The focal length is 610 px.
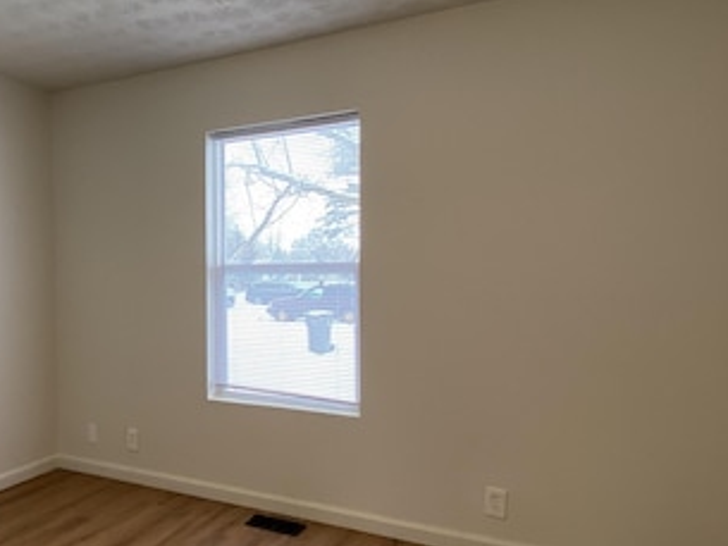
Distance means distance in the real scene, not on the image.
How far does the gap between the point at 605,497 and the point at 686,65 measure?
67.5 inches

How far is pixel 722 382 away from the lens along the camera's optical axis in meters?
2.61

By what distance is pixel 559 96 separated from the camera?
2.77 meters

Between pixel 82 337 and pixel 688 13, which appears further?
pixel 82 337

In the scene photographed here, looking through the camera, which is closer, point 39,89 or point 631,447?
point 631,447

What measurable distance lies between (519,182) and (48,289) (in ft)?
9.30

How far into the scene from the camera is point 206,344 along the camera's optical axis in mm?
3356

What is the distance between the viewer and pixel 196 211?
132 inches

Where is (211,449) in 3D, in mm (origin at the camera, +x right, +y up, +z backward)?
(-886, -1004, -3338)

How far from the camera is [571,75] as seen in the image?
2.76 m

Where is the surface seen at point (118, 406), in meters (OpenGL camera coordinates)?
(-1.53, -0.83, -3.53)

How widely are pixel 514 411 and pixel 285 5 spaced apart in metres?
2.03

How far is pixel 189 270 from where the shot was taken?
338cm

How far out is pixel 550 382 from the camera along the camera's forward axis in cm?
278

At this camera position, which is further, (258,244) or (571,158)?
(258,244)

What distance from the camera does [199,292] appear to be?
3.36 m

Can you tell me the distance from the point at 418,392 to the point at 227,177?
1574 millimetres

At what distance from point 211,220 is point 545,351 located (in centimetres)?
183

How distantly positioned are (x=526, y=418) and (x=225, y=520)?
1.55 metres

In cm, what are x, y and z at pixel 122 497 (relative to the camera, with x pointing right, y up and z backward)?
(-139, -129, -325)

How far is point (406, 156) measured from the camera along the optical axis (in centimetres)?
297
